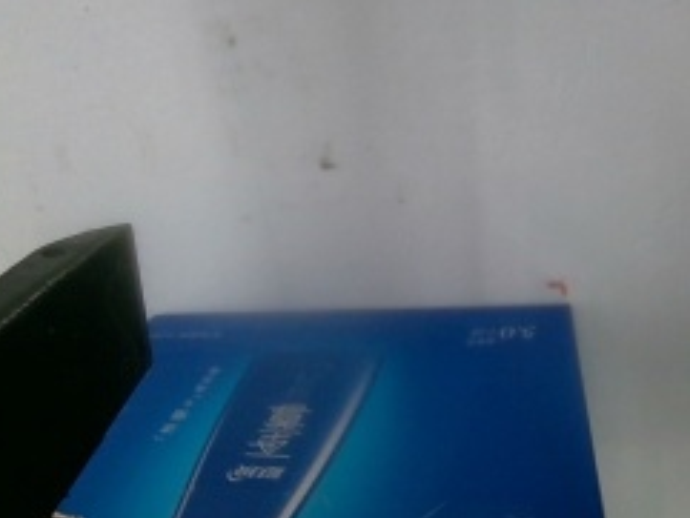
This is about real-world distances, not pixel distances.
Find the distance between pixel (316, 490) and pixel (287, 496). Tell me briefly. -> Straight line: 0.010 m.
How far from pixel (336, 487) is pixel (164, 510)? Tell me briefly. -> Roughly 0.062 m.
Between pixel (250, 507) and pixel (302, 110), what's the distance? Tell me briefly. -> roughly 0.184 m
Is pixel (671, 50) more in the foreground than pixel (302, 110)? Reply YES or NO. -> YES
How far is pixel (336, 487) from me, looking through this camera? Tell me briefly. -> The camera is 0.227 m from pixel (336, 487).
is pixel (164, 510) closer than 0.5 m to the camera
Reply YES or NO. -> YES
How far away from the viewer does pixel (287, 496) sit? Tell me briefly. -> Roughly 0.227 m from the viewpoint.
